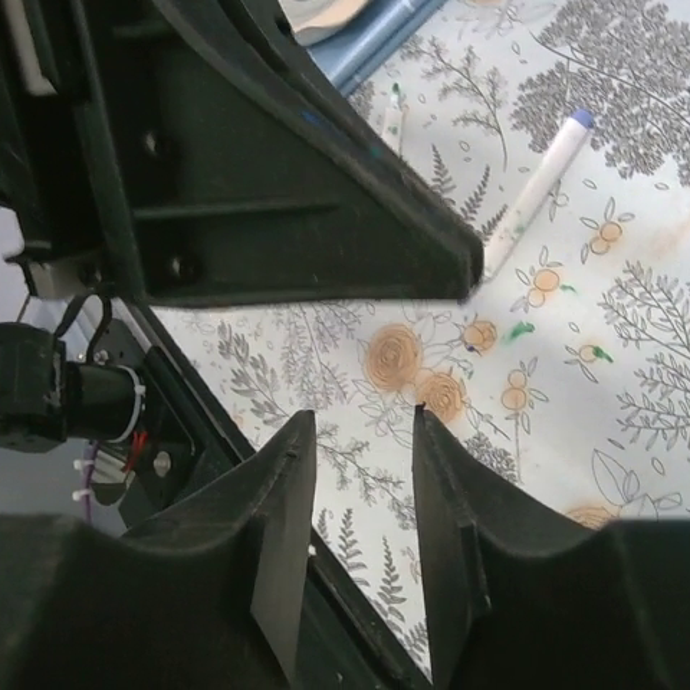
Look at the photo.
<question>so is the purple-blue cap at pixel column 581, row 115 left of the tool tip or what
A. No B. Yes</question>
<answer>A</answer>
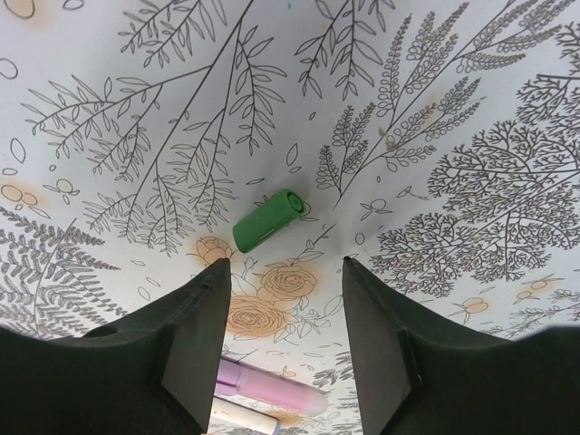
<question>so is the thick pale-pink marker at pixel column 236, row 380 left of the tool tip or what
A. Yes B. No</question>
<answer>A</answer>
